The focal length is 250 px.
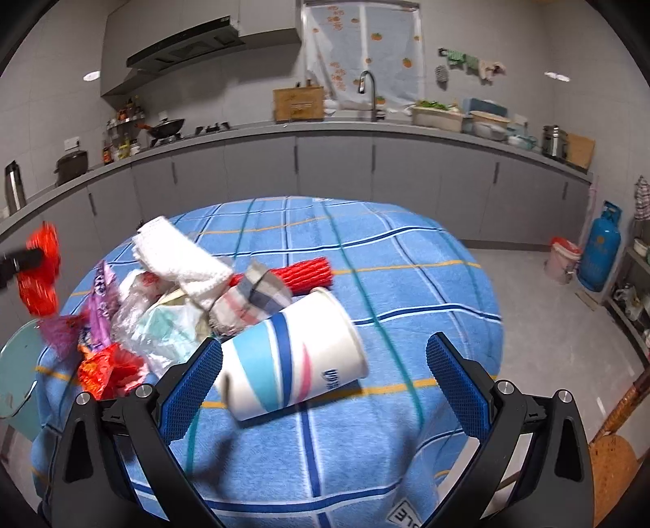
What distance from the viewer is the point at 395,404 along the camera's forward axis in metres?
0.147

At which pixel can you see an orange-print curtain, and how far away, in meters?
(361, 53), 1.421 meters

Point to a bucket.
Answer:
[562,260]

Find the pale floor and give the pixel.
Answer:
[548,325]

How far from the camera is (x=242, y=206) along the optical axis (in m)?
0.520

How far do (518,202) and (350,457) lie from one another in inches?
75.41

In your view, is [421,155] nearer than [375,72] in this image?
Yes

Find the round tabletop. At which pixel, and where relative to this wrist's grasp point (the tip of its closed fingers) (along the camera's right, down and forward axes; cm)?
(386, 276), offset (7.3, -2.5, 15.2)

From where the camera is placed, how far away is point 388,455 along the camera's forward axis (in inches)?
4.62

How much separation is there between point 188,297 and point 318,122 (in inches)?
50.62

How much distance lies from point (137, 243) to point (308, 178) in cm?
129.1

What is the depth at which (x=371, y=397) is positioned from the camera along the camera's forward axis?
0.153 m

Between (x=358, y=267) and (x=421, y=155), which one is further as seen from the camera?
(x=421, y=155)

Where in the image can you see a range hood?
(185, 48)

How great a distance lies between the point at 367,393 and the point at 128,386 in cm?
16.7

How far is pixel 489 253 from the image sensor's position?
157.2 cm

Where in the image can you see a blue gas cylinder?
(603, 247)

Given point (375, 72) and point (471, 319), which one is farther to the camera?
point (375, 72)

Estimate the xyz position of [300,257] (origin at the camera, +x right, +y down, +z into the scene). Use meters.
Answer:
(-0.029, -0.012, 0.343)

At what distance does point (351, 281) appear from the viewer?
27.9 centimetres

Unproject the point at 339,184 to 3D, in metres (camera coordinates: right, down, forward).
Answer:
(0.100, -0.475, 1.396)

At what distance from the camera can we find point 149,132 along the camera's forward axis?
1.320 m

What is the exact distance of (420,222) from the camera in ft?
1.257
